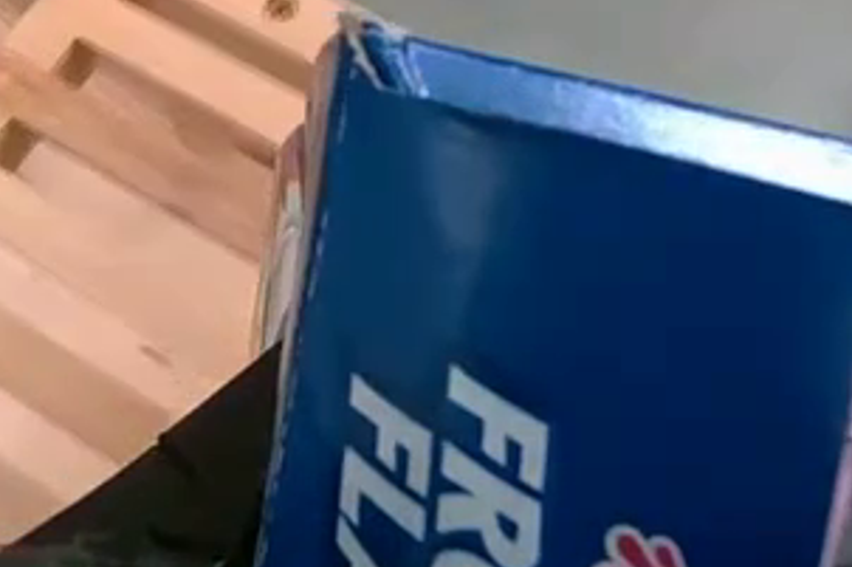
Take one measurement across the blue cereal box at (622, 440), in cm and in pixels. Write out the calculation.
Actual size ~ 3.5 cm
Edge pixels: (285, 356), (846, 497)
Size in pixels = sqrt((846 - 285)**2 + (497 - 356)**2) = 578 px
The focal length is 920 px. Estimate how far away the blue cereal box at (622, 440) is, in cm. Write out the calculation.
Distance = focal length * actual size / size in pixels = 920 * 3.5 / 578 = 5.6 cm
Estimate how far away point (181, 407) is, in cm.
20.1
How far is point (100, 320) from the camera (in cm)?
20.9
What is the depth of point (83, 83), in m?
0.230
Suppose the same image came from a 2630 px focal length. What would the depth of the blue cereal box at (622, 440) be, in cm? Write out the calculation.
Distance = focal length * actual size / size in pixels = 2630 * 3.5 / 578 = 15.9 cm
